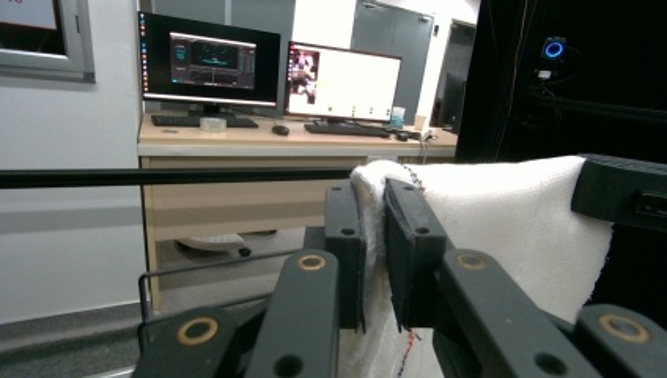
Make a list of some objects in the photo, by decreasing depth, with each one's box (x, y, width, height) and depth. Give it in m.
computer monitor: [440, 72, 27, 62]; 2.403 m
cup: [390, 107, 16, 22]; 2.096 m
computer monitor: [285, 41, 116, 82]; 1.766 m
black keyboard: [304, 124, 86, 13]; 1.701 m
computer monitor: [138, 13, 142, 100]; 1.564 m
tape roll: [200, 118, 27, 14]; 1.375 m
black keyboard: [151, 115, 107, 13]; 1.367 m
wooden desk: [138, 115, 318, 156]; 1.345 m
black metal rod: [529, 94, 138, 30]; 1.080 m
black metal rod: [0, 167, 352, 22]; 0.934 m

